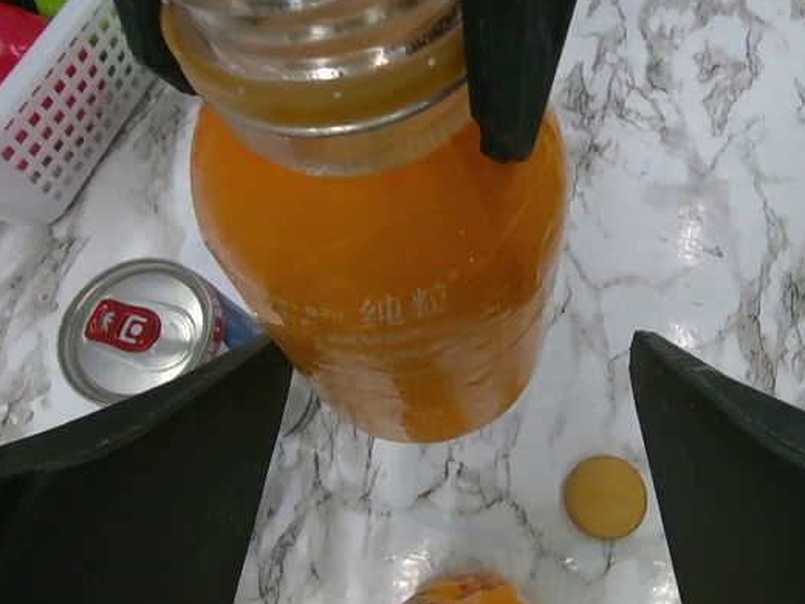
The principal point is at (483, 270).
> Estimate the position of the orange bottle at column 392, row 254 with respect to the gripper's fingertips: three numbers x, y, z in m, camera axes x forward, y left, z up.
(-0.071, 0.005, 0.021)
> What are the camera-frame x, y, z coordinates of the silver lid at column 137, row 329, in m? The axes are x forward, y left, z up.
(0.199, 0.115, -0.019)
